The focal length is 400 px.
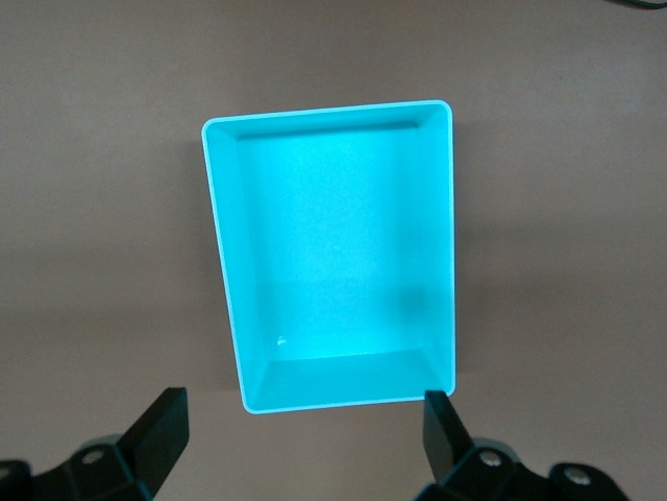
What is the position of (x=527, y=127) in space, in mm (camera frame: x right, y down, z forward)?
(203, -132, 425)

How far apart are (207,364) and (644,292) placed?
0.523m

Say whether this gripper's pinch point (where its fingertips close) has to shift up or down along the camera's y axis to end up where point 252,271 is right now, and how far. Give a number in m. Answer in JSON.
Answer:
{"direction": "up", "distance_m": 0.038}

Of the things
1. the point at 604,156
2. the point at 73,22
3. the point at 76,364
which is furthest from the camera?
the point at 76,364

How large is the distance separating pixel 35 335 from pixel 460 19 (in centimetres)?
58.3

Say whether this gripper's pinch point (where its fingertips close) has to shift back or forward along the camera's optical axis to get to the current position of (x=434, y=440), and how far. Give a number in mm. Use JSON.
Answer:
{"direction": "back", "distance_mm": 32}

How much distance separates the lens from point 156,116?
1.363 feet

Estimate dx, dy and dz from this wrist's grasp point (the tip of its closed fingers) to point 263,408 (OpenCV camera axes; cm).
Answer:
(-6.1, 9.4, 23.2)

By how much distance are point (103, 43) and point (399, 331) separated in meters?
0.437

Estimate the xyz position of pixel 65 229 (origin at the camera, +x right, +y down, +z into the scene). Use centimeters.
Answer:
(-29.8, -2.5, 44.0)

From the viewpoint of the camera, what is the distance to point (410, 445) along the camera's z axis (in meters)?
0.510

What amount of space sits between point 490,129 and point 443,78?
7.3 cm

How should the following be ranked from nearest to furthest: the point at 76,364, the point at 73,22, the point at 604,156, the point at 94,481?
the point at 94,481
the point at 73,22
the point at 604,156
the point at 76,364

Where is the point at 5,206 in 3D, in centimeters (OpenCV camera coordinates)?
(-35.8, -5.0, 43.3)

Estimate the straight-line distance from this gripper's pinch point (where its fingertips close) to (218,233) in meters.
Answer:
0.233

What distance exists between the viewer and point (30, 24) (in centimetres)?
39.5

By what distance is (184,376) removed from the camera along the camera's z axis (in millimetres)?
482

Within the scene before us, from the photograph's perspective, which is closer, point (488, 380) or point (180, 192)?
point (180, 192)

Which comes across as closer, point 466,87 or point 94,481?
point 94,481

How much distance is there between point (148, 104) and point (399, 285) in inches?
13.01

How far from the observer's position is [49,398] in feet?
1.593

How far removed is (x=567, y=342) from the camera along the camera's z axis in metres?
0.482

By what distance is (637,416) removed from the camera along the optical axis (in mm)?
508

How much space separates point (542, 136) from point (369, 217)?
20.3cm

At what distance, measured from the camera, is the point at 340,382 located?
0.434 m

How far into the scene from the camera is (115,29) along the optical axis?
0.397 meters

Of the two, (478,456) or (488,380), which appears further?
(488,380)
